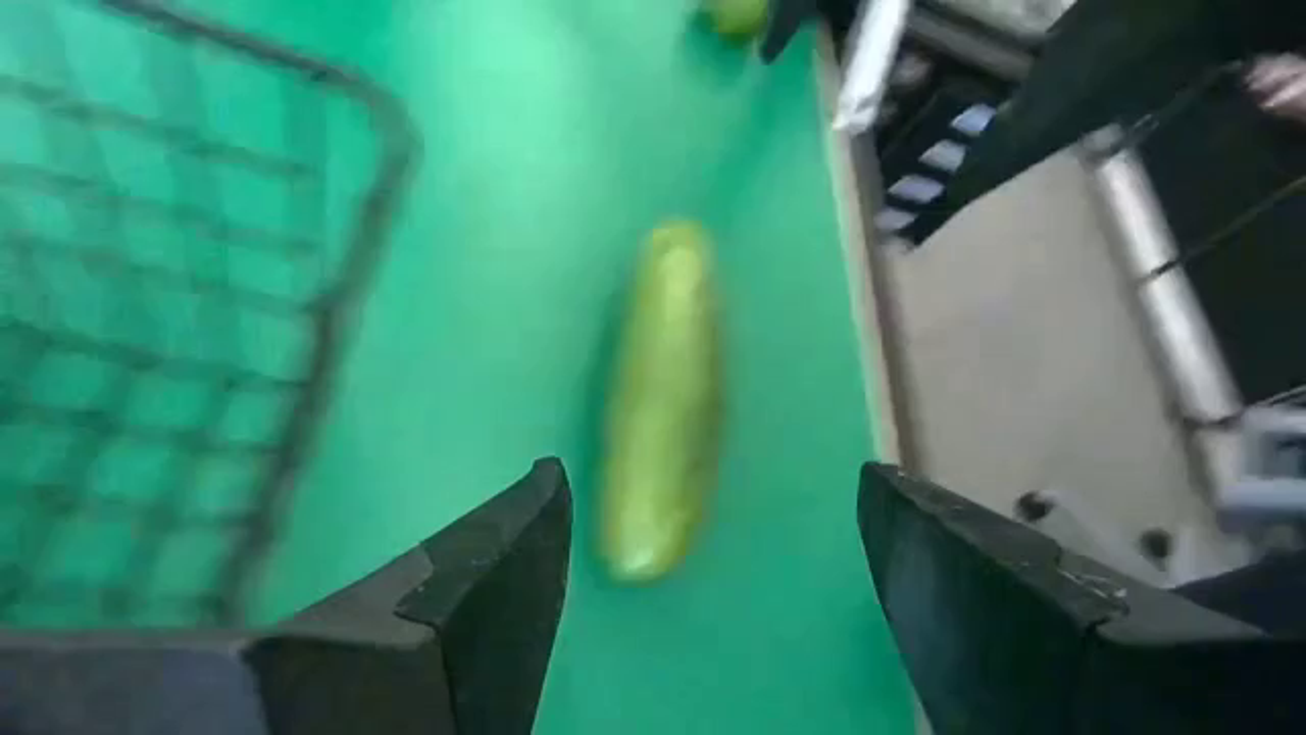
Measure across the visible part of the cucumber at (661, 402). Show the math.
True size ≈ 4.6 cm
Opposite edges: (609, 398), (721, 407)
Size in the image = sqrt((721 - 609)^2 + (407 - 398)^2) = 112 px
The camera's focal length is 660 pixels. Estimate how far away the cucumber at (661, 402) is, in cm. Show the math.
Distance = focal length * true size / size in the image = 660 * 4.6 / 112 = 27.1 cm
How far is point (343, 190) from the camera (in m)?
0.285
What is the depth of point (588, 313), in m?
0.305
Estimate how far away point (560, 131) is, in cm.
34.8
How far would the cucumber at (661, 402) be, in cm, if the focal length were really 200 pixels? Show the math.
Distance = focal length * true size / size in the image = 200 * 4.6 / 112 = 8.2 cm
